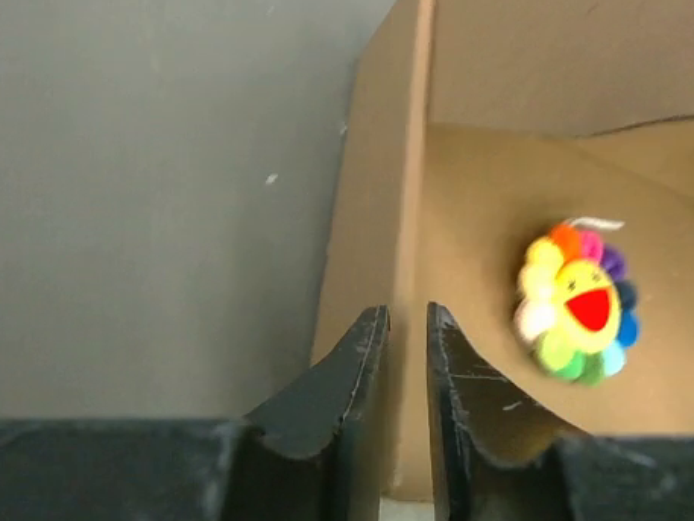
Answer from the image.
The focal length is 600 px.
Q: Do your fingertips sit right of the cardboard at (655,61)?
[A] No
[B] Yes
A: A
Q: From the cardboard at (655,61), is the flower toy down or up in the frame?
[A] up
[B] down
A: B
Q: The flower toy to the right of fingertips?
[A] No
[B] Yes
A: B
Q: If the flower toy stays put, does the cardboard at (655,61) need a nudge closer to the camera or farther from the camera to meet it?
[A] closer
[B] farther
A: B
